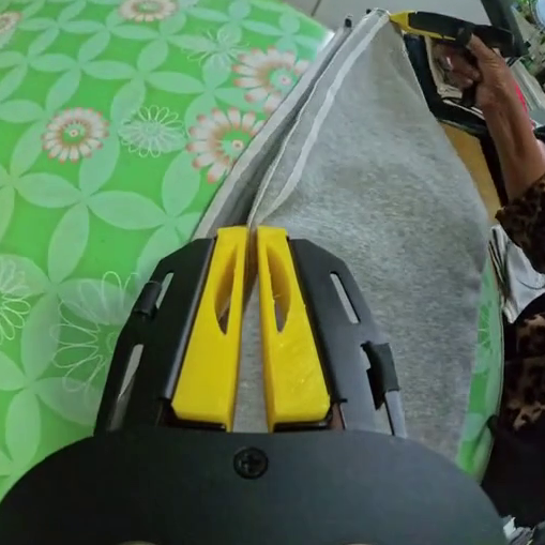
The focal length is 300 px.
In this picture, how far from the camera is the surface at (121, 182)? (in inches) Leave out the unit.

10.4

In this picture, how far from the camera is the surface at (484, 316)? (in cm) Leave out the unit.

37.5

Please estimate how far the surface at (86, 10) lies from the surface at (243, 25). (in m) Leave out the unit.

0.263

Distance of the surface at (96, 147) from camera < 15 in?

Yes.

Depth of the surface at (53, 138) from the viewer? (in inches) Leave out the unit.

9.7

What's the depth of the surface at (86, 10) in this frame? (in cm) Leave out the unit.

29.3

